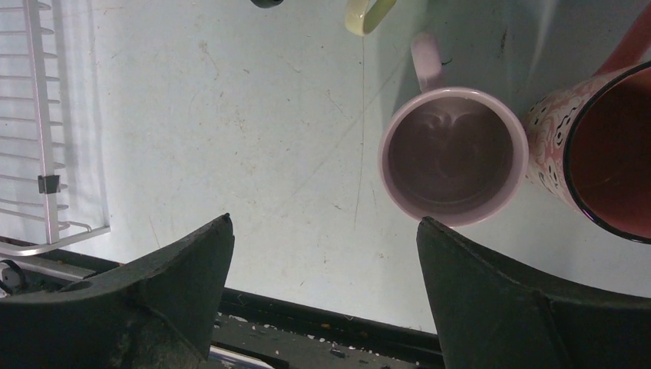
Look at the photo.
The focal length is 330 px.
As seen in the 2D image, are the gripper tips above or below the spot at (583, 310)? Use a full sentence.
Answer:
In the 2D image, the gripper tips are above the spot at (583, 310).
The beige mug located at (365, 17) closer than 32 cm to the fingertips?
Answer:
Yes.
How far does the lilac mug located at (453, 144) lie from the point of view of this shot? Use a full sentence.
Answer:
The picture puts the lilac mug located at (453, 144) at a depth of 28.4 cm.
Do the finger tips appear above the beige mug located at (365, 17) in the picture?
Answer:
No.
